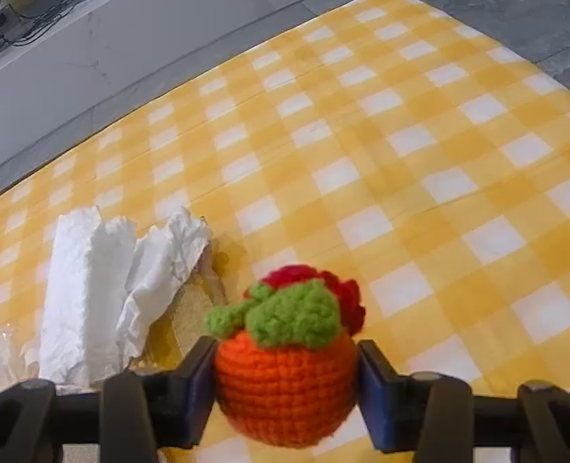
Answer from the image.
Pixel x=10, y=405 and pixel x=201, y=381: how much farther off is the second one?

35 millimeters

distance from camera to the crocheted orange fruit? Not visible? Then just say "unknown".

111 millimeters

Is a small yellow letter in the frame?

no

